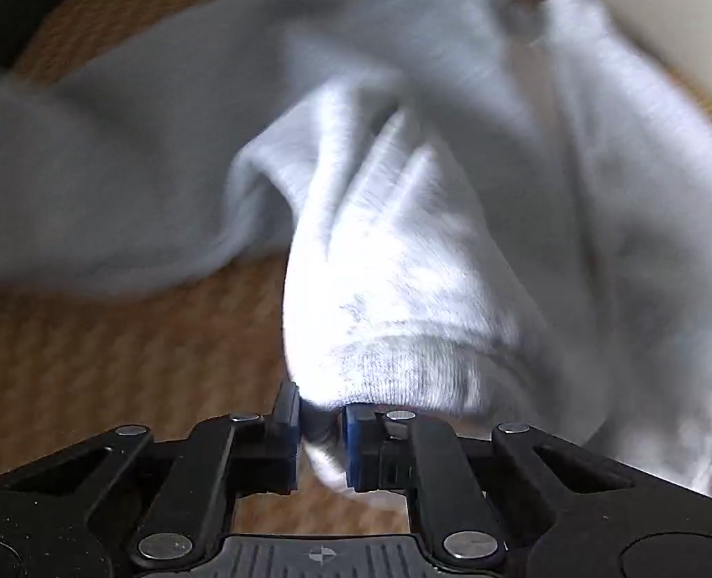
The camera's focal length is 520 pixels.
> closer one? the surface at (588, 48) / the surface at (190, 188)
the surface at (190, 188)
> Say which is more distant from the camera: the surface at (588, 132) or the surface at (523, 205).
the surface at (588, 132)
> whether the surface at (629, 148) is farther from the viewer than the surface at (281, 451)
yes
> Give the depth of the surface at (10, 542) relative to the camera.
~5.1 centimetres
